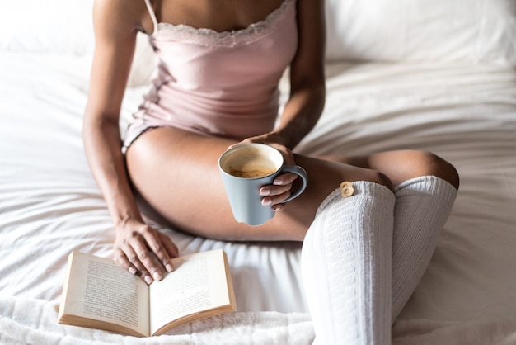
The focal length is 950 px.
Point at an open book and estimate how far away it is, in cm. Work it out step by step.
Position in the image: (142, 300)
Edges: (61, 300), (232, 289)
Size in pixels = sqrt((232 - 61)^2 + (300 - 289)^2) = 171 px
Actual size: about 24.0 cm
Distance = focal length * actual size / size in pixels = 950 * 24.0 / 171 = 133.3 cm
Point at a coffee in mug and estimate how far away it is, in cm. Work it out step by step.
Position in the image: (252, 177)
Edges: (246, 223), (260, 144)
Size in pixels = sqrt((260 - 246)^2 + (223 - 144)^2) = 80 px
Actual size: about 10.8 cm
Distance = focal length * actual size / size in pixels = 950 * 10.8 / 80 = 128.2 cm
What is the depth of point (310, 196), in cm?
136.5
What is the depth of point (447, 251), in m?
1.429
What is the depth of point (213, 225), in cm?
144.3
